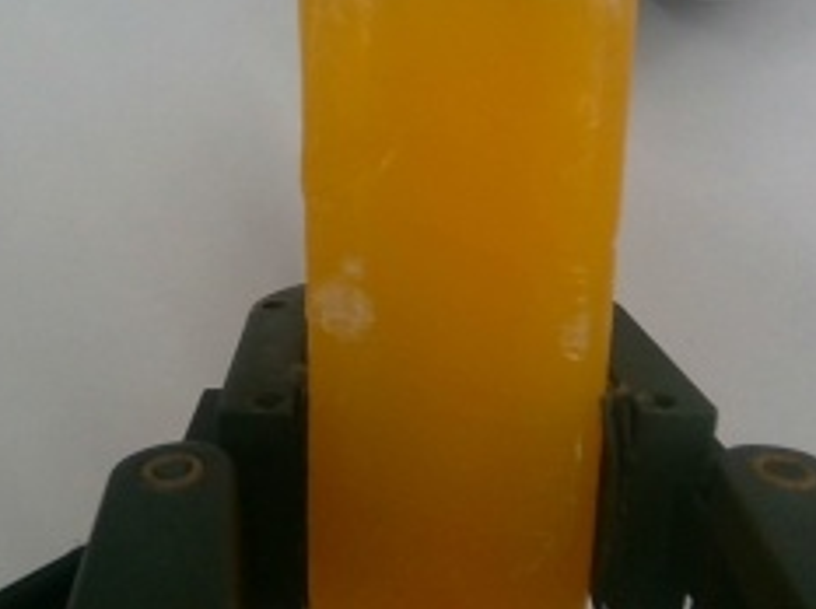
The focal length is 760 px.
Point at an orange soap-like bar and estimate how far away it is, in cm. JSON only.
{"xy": [467, 61], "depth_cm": 6.9}
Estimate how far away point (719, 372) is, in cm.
20.3
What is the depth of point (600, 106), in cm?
7.0
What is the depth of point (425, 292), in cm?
7.4
